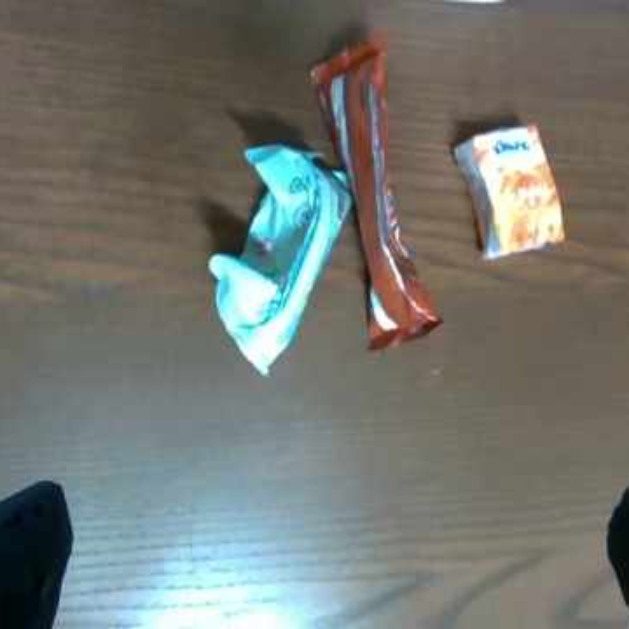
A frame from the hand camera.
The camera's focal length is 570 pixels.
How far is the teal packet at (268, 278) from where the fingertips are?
Estimated at 7.9 inches.

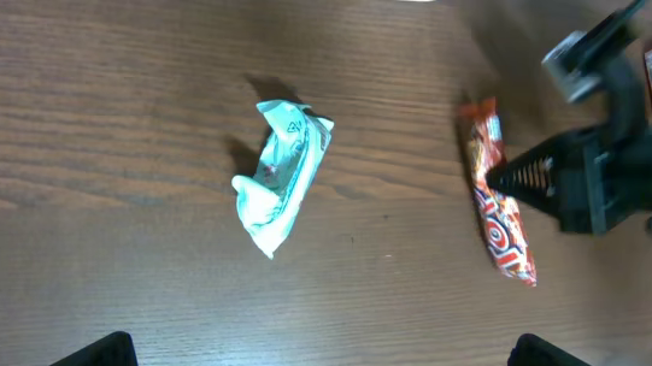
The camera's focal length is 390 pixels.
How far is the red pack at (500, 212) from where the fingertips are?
Estimated at 12.7 inches.

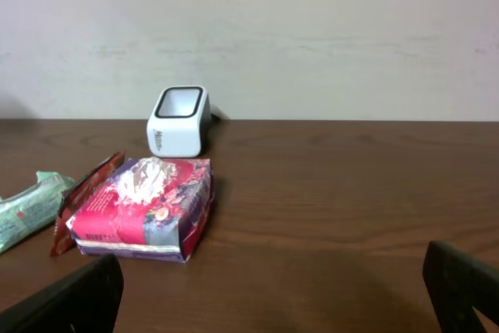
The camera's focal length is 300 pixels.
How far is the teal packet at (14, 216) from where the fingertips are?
Estimated at 14.4 inches.

